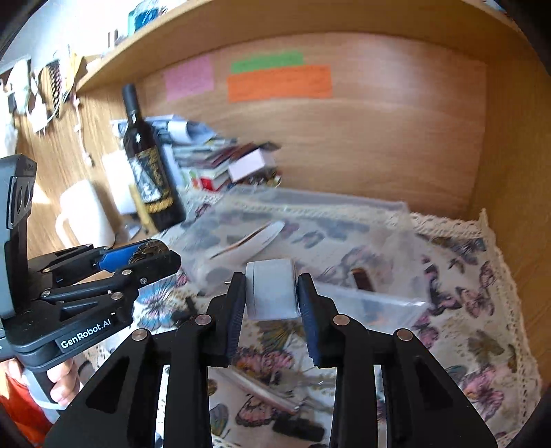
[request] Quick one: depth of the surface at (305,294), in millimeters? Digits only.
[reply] 96
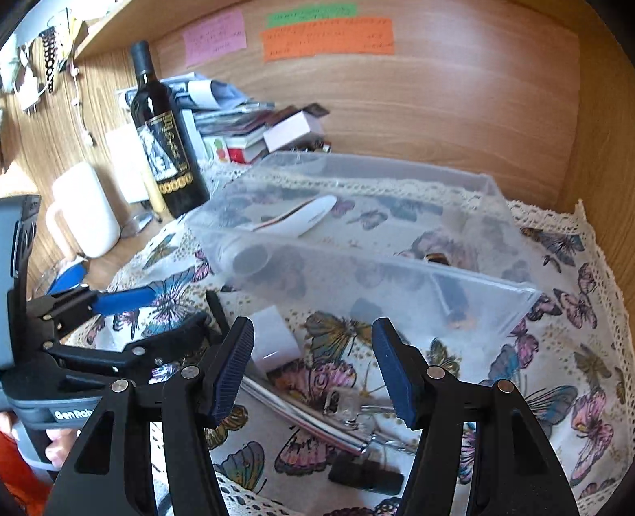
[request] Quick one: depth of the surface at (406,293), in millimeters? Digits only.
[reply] 147
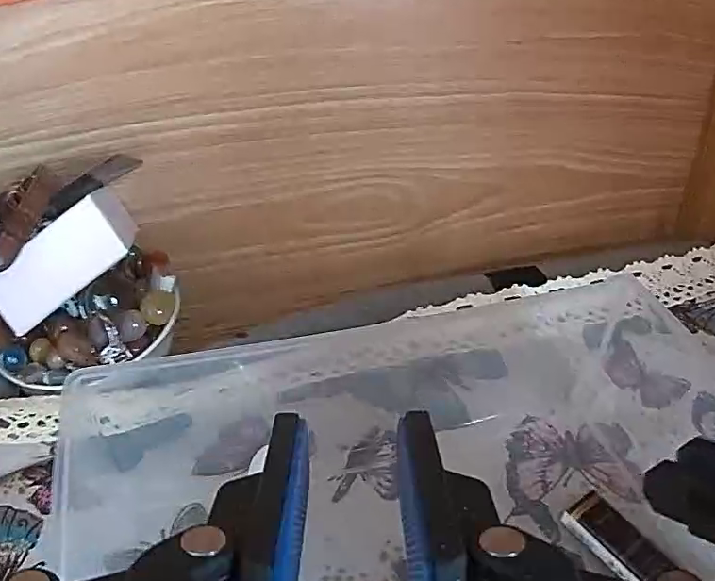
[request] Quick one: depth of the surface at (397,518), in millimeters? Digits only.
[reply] 236
